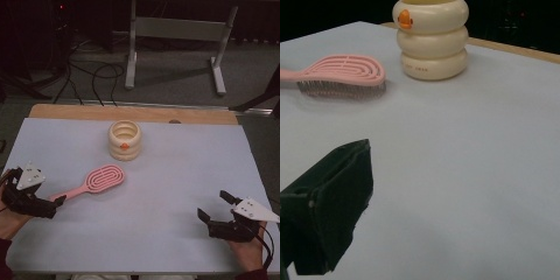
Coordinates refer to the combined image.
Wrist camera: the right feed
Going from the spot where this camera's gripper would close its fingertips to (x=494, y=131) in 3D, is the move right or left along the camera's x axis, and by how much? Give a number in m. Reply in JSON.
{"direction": "right", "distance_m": 0.055}

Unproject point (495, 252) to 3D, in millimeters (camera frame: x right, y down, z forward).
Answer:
(49, 73, 159)

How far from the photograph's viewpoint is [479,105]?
0.302 metres

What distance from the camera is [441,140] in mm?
256

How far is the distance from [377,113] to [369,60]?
0.298ft

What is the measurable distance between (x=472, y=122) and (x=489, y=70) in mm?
143

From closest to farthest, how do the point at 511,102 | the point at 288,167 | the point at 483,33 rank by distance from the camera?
the point at 288,167 → the point at 511,102 → the point at 483,33

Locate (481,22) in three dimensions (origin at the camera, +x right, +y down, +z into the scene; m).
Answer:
(0.383, -0.732, 1.540)

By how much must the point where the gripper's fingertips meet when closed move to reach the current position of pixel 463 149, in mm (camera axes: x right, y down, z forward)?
(19, 3, 131)

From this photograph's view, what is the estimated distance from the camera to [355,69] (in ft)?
1.132

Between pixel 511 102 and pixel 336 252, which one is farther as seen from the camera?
pixel 511 102

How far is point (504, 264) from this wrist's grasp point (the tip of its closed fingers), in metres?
0.088

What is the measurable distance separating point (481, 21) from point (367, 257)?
5.398 ft

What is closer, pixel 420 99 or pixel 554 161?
pixel 554 161

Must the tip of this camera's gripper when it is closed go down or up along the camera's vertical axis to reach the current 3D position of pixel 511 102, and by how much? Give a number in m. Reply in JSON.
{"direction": "up", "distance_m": 0.053}

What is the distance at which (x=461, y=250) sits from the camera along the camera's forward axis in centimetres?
16.4

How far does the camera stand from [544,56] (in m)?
0.451

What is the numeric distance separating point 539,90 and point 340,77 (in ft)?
0.836

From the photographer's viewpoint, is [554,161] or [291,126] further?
[291,126]

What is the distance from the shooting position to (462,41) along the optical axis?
34.2cm

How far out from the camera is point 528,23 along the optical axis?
1738 mm

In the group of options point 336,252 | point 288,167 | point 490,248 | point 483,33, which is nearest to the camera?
point 336,252

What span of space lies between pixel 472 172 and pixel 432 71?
0.182 m

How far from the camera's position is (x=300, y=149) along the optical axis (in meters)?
0.268

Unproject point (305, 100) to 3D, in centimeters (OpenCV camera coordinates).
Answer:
(-14.8, -5.1, 35.1)

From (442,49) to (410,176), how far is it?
0.631 ft

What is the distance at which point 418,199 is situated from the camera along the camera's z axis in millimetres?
200
